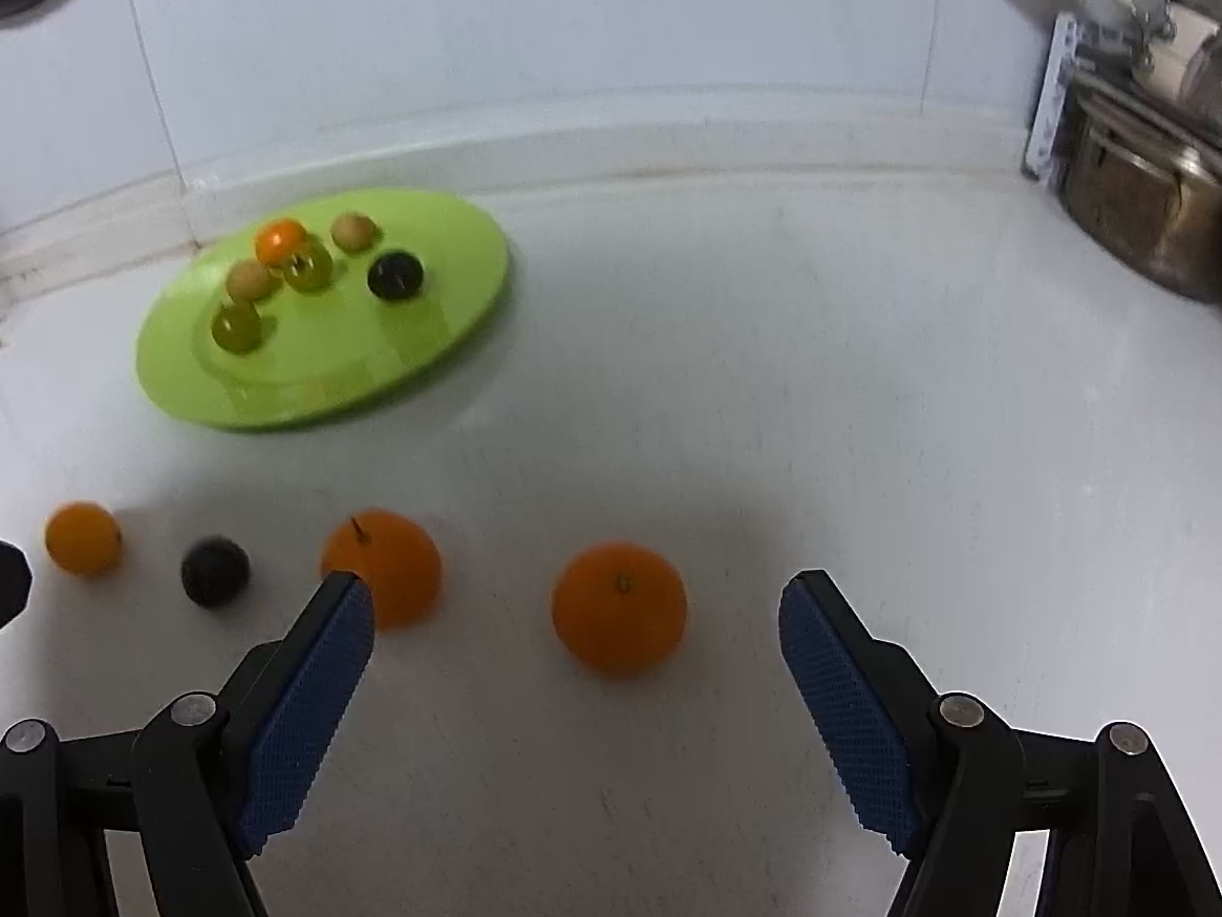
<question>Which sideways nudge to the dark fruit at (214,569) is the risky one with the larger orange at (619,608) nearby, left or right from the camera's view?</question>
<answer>right</answer>
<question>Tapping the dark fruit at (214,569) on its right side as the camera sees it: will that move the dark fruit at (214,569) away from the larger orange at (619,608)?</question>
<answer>yes</answer>
